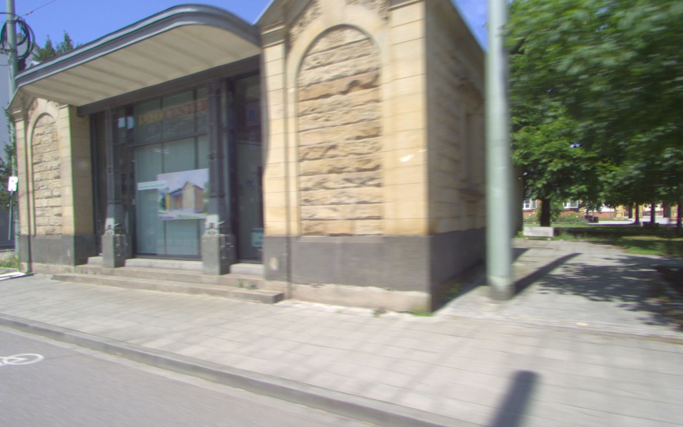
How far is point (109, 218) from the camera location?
966 centimetres

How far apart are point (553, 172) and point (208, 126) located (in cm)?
1468

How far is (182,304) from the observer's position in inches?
268

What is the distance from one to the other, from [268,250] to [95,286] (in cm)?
459

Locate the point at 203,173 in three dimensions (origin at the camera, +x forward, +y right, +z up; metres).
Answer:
(8.73, -2.90, 0.80)

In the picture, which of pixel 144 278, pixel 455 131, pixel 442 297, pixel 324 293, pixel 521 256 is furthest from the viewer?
pixel 521 256

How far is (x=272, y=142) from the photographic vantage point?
23.0 feet

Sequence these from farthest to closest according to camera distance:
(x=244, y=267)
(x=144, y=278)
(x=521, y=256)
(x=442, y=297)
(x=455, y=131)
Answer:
1. (x=521, y=256)
2. (x=144, y=278)
3. (x=244, y=267)
4. (x=455, y=131)
5. (x=442, y=297)

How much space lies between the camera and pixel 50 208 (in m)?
11.1

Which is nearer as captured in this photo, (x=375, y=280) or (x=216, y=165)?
(x=375, y=280)

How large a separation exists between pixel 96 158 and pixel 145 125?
1890 millimetres

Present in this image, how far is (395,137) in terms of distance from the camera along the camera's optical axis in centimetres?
589

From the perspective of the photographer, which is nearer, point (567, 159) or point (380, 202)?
point (380, 202)

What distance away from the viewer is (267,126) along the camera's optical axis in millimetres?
7062

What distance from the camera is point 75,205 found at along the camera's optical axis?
1030 cm

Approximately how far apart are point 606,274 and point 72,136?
12283 millimetres

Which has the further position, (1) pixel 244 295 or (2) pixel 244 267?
(2) pixel 244 267

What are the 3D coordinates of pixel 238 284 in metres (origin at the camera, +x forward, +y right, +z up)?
(7.36, -1.83, -1.21)

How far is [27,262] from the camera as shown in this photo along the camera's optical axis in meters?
11.5

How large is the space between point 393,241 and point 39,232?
1068 centimetres

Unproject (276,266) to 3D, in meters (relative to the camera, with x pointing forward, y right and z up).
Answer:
(6.96, -1.10, -0.87)

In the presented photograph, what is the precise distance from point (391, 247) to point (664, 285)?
469 cm

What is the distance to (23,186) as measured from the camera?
38.1 feet
